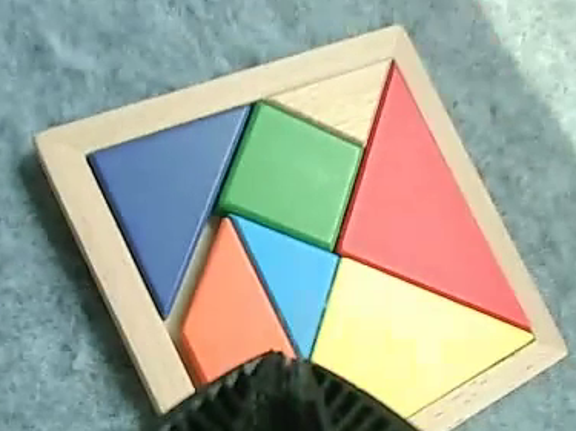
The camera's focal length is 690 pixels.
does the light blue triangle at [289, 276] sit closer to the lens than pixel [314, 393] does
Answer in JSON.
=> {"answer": false}
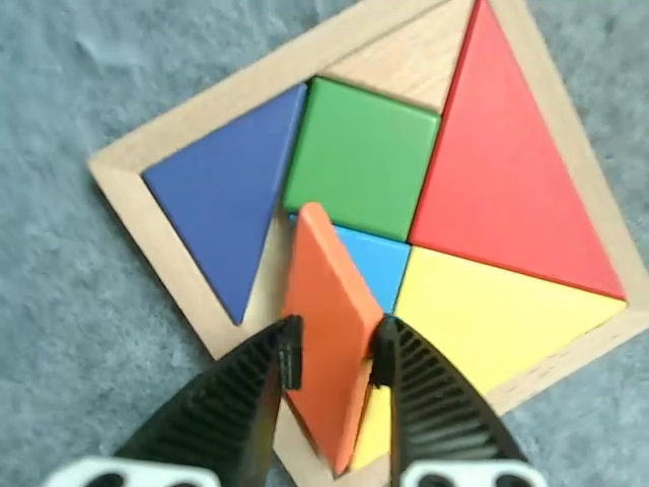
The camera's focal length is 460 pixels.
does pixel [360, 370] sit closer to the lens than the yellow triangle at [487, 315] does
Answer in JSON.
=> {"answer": true}
